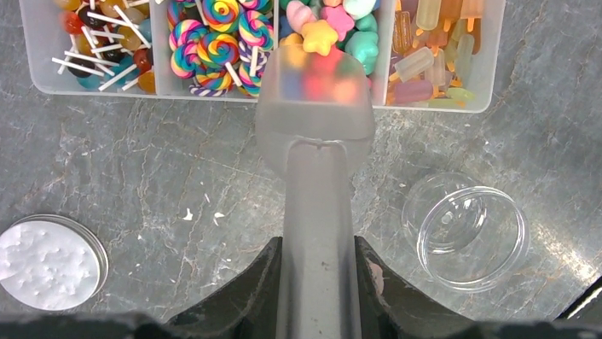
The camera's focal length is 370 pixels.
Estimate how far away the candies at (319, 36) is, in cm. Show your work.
Actual size ≈ 2.4 cm
Endpoints: (301, 32), (336, 41)
Size in the image = √((336 - 301)² + (41 - 32)²) = 36 px
Distance = focal length · actual size / size in the image = 370 · 2.4 / 36 = 24.7 cm
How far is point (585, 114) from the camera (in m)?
0.31
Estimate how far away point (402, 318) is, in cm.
6.8
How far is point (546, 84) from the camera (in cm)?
30.3
